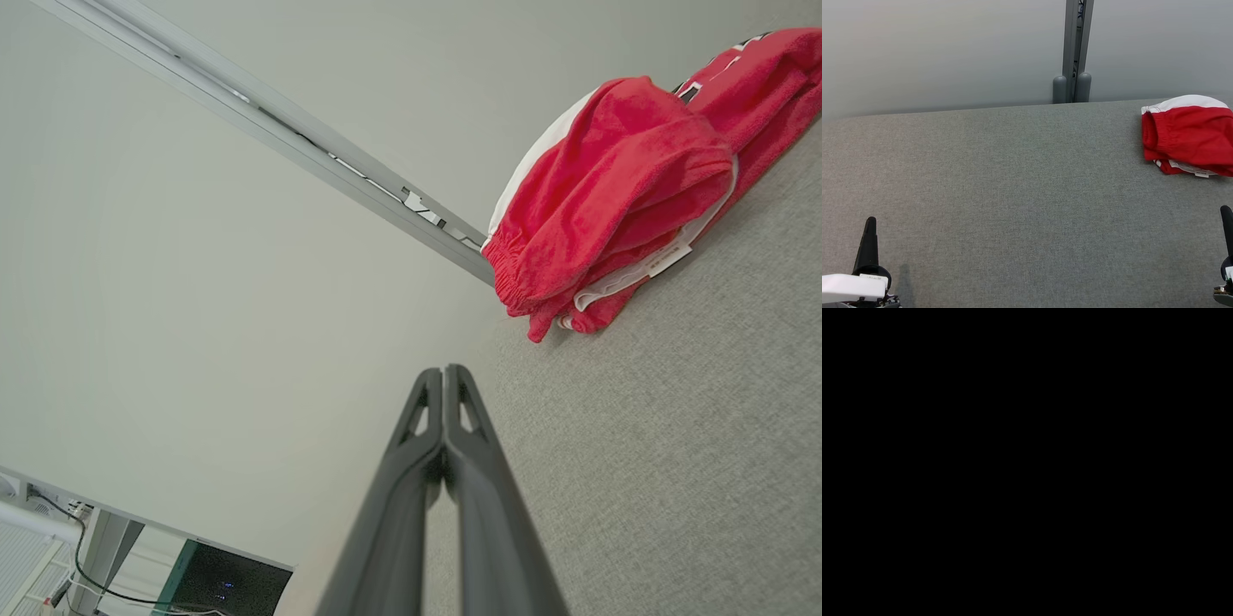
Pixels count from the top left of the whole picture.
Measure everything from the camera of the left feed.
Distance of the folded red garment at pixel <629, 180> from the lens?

Roughly 8.1 inches

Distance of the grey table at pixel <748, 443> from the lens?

Roughly 5.8 inches

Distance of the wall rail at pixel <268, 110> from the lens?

Roughly 24.6 inches

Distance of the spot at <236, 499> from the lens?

Roughly 37.2 inches

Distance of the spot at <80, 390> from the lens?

Roughly 32.7 inches

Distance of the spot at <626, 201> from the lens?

Roughly 8.0 inches

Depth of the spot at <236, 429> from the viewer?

Roughly 34.0 inches

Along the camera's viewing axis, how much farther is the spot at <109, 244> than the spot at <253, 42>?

Roughly 4.9 inches

